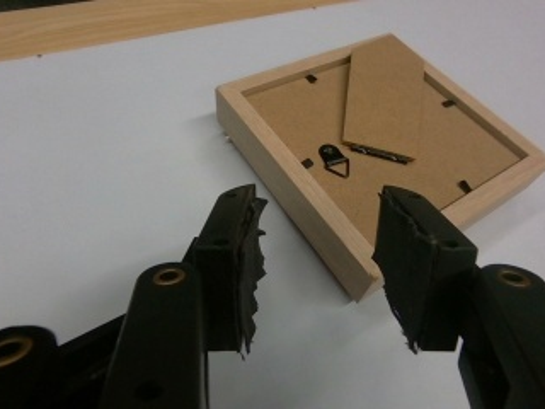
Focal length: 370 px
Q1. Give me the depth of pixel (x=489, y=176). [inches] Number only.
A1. 6.6

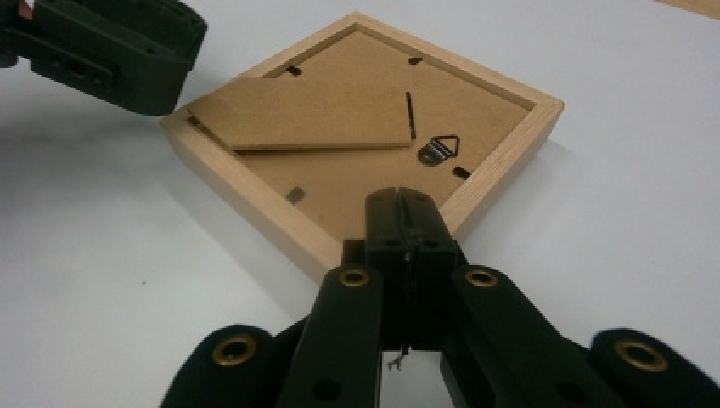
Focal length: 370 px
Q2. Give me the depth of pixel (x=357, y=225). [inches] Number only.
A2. 4.8

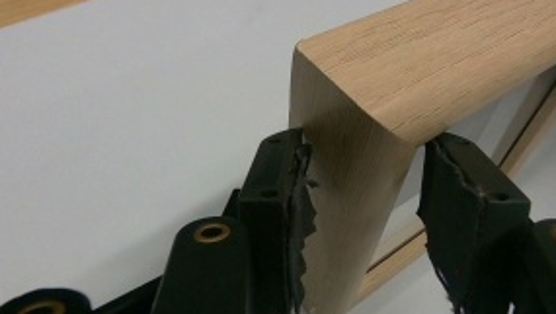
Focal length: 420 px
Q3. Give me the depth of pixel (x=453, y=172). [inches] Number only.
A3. 3.0

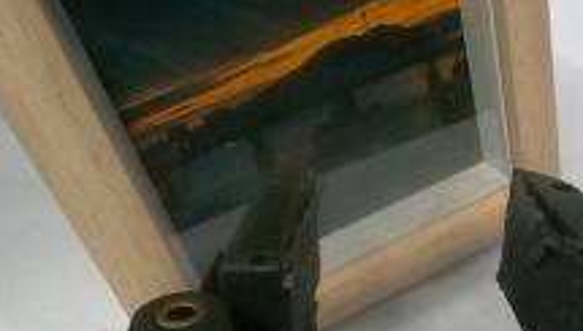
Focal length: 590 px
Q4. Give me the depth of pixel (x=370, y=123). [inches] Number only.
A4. 6.1

